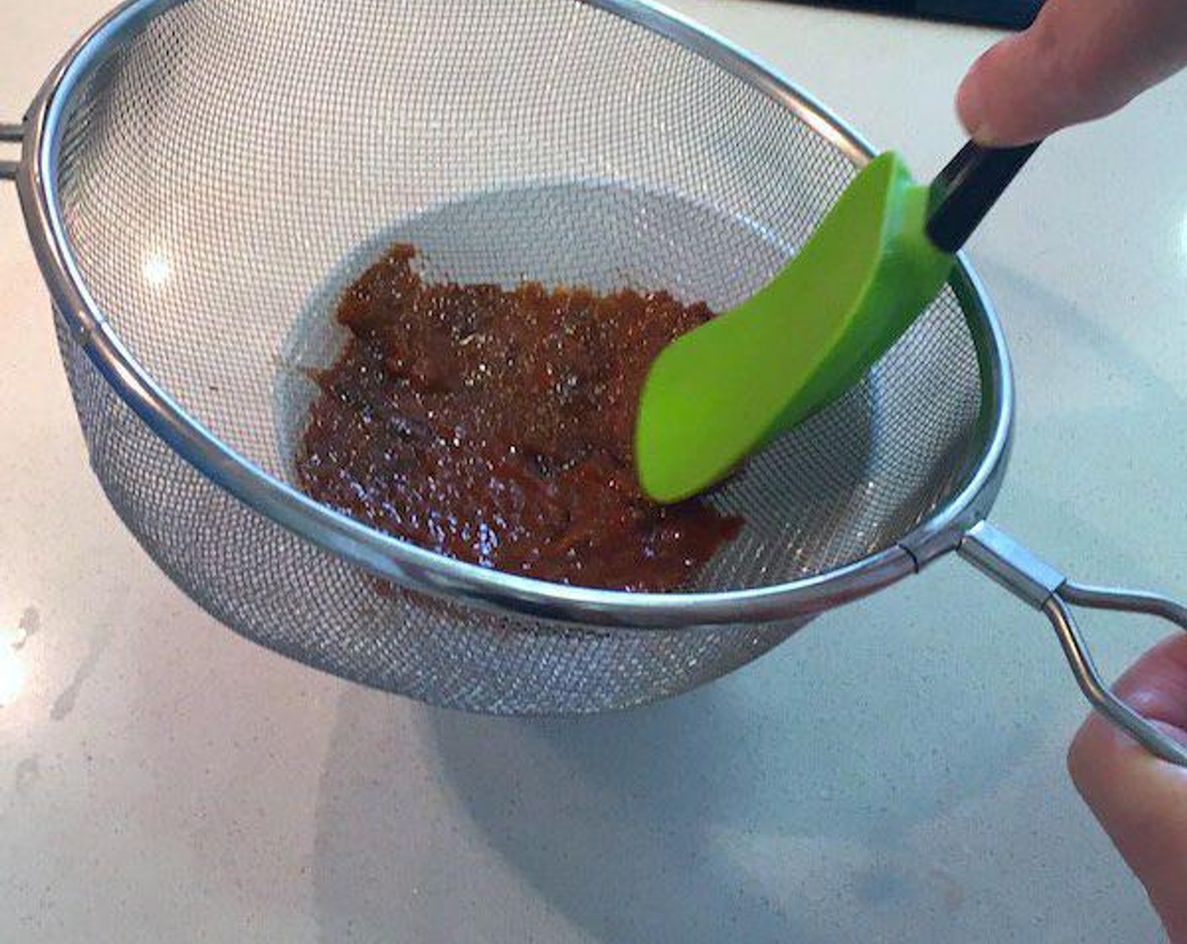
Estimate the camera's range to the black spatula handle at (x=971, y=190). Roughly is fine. Somewhere near 0.37 m.
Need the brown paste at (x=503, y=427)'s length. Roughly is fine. It's about 0.11 m long.
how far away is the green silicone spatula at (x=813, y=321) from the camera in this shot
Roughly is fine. About 0.40 m from the camera.
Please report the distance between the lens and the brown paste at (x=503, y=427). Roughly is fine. Approximately 0.45 m.
